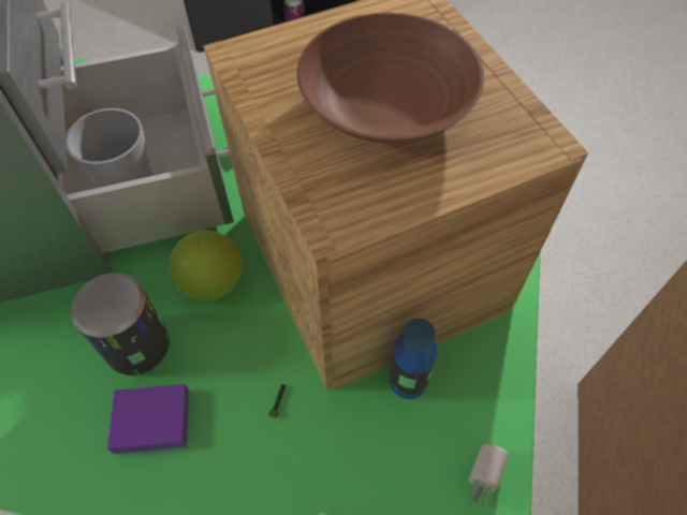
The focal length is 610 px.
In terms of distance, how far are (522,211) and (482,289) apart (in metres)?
0.127

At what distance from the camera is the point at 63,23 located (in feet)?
2.139

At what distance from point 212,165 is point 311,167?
22.8 centimetres

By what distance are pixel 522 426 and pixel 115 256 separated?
53.2cm

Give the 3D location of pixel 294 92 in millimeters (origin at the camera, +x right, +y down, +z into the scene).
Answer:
(-44, -148, 544)

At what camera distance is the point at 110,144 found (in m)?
0.774

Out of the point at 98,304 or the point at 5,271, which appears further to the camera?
the point at 5,271

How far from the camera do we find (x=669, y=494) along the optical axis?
1.029 meters

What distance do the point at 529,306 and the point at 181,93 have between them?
0.560 m

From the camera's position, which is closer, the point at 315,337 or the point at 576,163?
the point at 576,163

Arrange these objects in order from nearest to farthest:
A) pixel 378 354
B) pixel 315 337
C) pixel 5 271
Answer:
pixel 315 337
pixel 378 354
pixel 5 271

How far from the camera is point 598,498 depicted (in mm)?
1349

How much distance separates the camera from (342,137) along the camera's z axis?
514 mm

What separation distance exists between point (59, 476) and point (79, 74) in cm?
50.0

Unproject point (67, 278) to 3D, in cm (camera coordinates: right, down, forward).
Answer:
(-33.7, 2.6, 73.9)

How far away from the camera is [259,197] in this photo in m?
0.609

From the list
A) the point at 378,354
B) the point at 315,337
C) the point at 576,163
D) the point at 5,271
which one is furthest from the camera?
the point at 5,271

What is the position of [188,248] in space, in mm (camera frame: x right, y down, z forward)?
(-177, -10, 690)

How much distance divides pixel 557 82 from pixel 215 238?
195.7cm

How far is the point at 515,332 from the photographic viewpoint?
71.4cm

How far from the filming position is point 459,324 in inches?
27.01

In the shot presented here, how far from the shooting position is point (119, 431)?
631 millimetres
